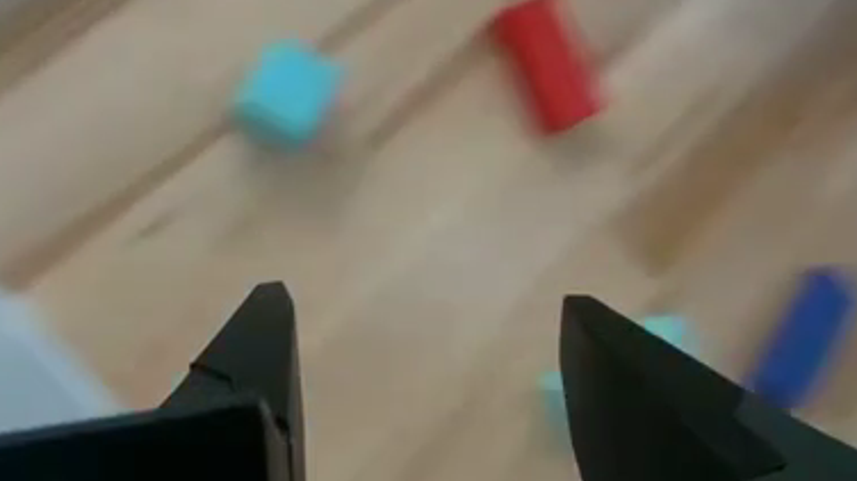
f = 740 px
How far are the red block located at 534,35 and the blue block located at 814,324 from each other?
about 19.9 centimeters
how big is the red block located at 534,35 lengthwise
about 5.9 centimeters
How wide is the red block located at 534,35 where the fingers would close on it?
about 3.3 centimeters
